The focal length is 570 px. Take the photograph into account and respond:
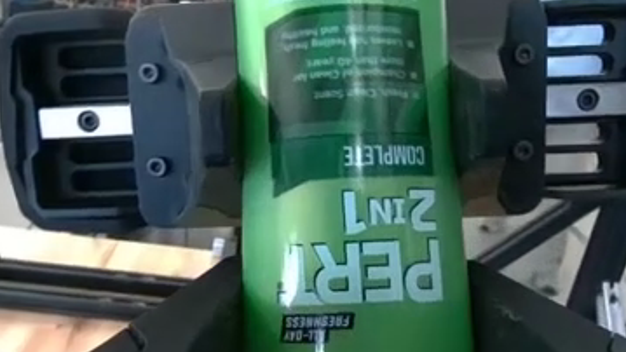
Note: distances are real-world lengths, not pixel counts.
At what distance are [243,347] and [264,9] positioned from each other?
5.9 cm

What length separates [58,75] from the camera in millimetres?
165

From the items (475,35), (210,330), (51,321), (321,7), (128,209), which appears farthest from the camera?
(51,321)

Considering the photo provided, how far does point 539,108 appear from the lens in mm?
150

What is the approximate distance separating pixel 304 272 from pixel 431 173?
0.027m

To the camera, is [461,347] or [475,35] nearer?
[461,347]

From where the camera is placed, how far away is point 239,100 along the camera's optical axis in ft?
0.328

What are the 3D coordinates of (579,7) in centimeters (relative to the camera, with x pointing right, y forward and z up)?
(7.6, 16.4, 4.8)

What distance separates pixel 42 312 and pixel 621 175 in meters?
0.610

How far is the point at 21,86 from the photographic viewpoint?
159 mm

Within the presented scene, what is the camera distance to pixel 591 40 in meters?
0.170

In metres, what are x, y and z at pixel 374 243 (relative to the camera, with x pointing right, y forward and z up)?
(0.010, 0.089, -0.011)

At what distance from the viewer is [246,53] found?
10.3 centimetres

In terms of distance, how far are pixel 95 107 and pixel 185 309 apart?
10.3cm

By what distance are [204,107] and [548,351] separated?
2.46 inches

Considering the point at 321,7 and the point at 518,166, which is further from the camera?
the point at 518,166

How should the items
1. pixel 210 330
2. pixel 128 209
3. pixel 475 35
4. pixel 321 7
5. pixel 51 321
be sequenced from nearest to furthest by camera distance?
pixel 210 330 < pixel 321 7 < pixel 475 35 < pixel 128 209 < pixel 51 321

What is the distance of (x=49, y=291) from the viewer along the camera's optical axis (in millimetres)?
638

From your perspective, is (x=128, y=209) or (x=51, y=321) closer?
(x=128, y=209)

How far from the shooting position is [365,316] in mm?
87

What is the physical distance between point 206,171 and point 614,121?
0.132 m

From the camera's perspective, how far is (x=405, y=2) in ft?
0.323

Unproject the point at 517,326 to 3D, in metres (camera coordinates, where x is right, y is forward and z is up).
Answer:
(0.028, 0.078, -0.021)
